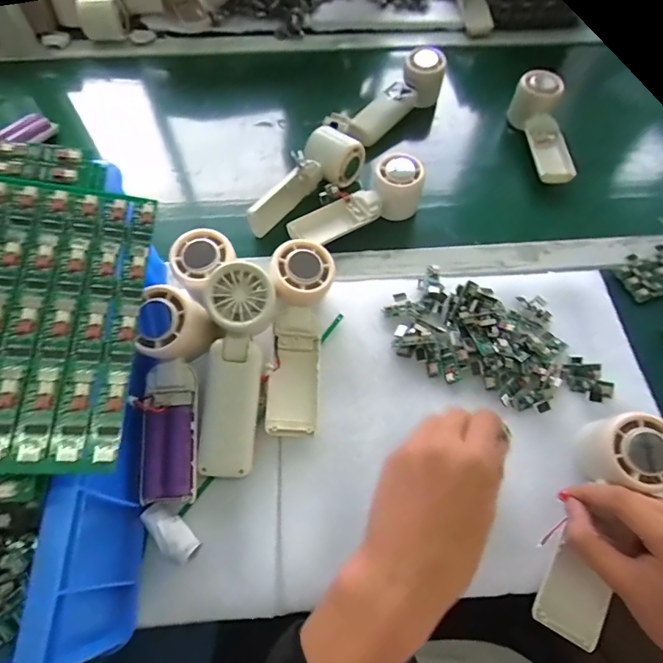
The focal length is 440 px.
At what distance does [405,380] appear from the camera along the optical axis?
0.386 m

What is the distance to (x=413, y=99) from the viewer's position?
577mm

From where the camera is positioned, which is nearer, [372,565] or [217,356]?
[372,565]

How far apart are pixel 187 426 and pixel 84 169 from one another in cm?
19.4

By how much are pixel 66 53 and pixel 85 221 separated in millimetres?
634

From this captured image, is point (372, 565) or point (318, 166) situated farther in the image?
point (318, 166)

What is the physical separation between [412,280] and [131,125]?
3.197ft

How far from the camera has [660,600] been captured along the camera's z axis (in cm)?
25.7

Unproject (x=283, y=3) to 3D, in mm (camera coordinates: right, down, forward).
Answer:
(-77, -524, 698)

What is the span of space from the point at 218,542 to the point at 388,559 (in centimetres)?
14.9

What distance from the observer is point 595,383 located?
38.7 centimetres

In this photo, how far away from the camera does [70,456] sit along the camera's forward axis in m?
0.208

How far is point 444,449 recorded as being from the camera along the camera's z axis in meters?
0.255

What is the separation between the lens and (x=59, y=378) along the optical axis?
220 millimetres

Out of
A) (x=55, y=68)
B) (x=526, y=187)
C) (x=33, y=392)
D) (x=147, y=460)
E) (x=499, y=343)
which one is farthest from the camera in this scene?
(x=55, y=68)

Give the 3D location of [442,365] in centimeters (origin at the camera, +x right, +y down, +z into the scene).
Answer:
(9.9, 3.0, 38.9)

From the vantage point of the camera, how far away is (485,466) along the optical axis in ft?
0.820

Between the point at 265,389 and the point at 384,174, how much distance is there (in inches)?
11.17

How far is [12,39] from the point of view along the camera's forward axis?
2.136 ft

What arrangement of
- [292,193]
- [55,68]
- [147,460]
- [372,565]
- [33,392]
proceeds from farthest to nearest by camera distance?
[55,68] > [292,193] > [147,460] > [372,565] > [33,392]

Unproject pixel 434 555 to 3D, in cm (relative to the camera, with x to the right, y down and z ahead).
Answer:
(5.6, 12.2, 23.8)

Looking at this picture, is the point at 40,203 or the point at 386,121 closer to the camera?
the point at 40,203

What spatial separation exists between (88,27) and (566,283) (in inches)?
30.03
